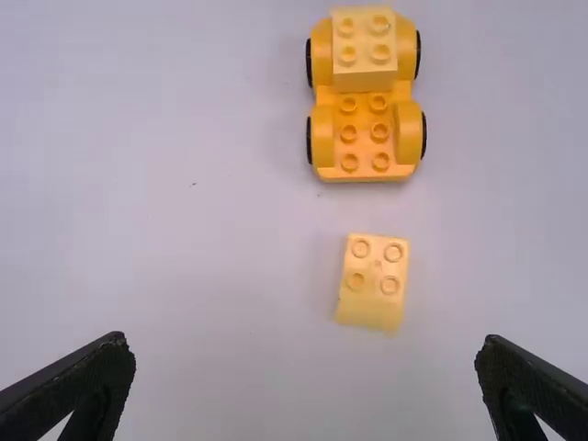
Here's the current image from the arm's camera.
**Camera distance of point x=61, y=338?**
20.8 centimeters

**Point x=72, y=296 from point x=266, y=396, distance?**
13.0 centimeters

**Which is more close to camera, point x=391, y=389 or point x=72, y=296?**
Point x=391, y=389

**How far would I have to move to get from point x=374, y=419 to point x=239, y=407 in a straight line?**
7.1 centimeters

**What's the depth to point x=239, y=407?**
19.0 centimeters

**Depth estimate for point x=276, y=331, please.**
19.5 centimeters

**In the actual world, point x=61, y=338 is how far from point x=276, y=331?**
12.8 centimeters

**What is the depth value of point x=374, y=419?**
18.1 centimeters

